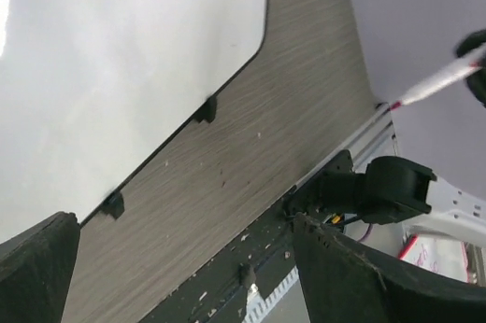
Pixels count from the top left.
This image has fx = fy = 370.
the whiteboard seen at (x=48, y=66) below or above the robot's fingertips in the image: above
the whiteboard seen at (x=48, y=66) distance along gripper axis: 11 centimeters
